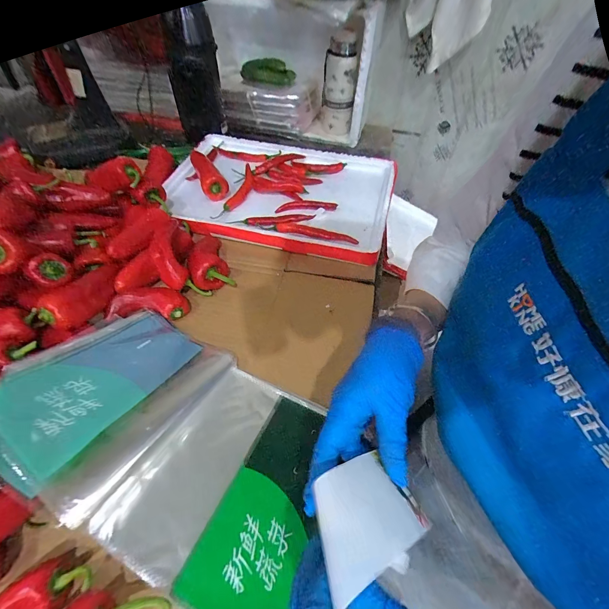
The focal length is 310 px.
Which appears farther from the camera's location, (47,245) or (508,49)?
(508,49)

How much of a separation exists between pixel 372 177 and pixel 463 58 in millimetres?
477

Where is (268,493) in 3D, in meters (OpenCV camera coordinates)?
(-0.036, 0.188, 0.307)

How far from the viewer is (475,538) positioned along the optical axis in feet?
1.043

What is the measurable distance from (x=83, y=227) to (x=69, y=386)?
0.923 ft

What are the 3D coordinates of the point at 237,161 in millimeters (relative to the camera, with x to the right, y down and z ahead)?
(-145, -311, 670)

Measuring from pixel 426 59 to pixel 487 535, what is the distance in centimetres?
100.4

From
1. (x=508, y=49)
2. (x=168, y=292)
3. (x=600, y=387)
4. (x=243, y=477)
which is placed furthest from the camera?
(x=508, y=49)

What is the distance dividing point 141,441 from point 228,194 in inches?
17.92

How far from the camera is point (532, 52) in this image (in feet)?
2.349

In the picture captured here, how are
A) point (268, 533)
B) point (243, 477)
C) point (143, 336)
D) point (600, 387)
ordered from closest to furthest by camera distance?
1. point (600, 387)
2. point (268, 533)
3. point (243, 477)
4. point (143, 336)

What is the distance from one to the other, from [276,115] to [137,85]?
0.386 meters

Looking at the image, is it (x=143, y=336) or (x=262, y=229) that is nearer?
(x=143, y=336)

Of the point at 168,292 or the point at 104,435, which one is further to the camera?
the point at 168,292

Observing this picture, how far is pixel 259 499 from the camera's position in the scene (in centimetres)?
30.3

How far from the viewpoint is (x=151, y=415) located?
1.090 ft

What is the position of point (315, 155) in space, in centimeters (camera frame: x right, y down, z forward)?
(2.5, -32.6, 67.8)

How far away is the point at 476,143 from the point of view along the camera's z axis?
0.840 meters

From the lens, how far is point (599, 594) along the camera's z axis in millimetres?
158

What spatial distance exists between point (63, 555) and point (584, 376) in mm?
421

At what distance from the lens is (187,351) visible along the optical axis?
38.7 cm

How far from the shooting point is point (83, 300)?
0.378 m

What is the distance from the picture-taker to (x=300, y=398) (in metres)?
0.370
